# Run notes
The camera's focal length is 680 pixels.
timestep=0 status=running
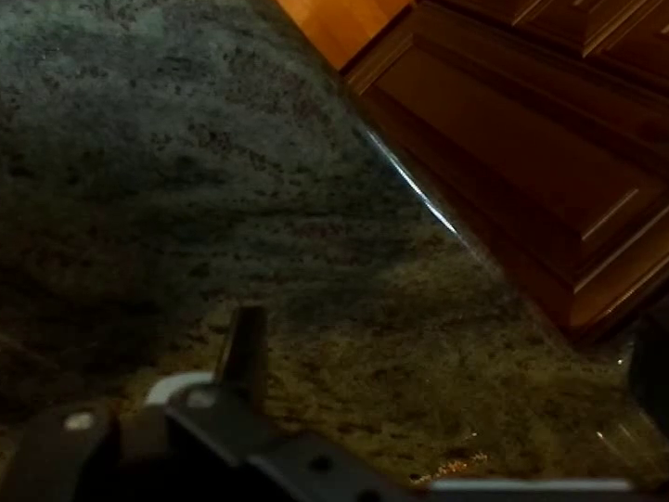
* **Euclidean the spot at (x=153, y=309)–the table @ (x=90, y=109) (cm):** 12
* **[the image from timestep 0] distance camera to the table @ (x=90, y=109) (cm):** 33
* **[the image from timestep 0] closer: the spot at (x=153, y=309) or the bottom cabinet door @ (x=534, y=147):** spot at (x=153, y=309)
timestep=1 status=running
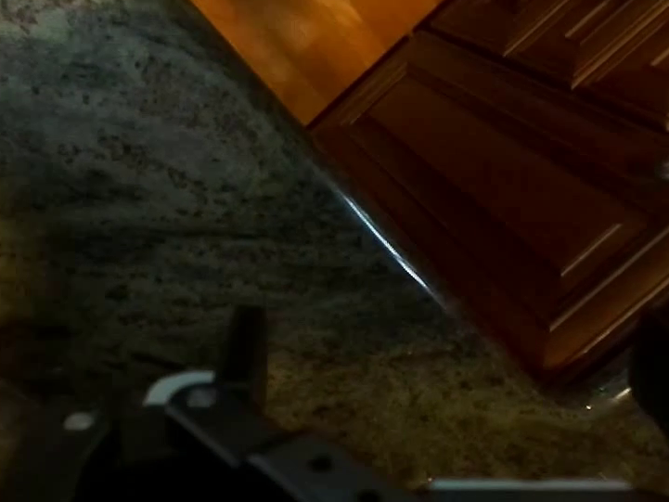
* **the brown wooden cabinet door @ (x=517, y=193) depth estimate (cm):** 78
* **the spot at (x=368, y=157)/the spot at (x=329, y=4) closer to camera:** spot at (x=368, y=157)
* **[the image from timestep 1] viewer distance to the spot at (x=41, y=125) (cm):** 31
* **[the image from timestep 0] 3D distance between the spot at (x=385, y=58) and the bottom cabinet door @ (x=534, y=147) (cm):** 47
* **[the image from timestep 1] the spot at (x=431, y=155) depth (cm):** 95
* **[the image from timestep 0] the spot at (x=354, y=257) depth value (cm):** 42
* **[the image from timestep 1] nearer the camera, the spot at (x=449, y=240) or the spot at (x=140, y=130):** spot at (x=140, y=130)
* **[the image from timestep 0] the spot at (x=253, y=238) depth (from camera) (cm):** 39
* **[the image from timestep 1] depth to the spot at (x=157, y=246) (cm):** 36
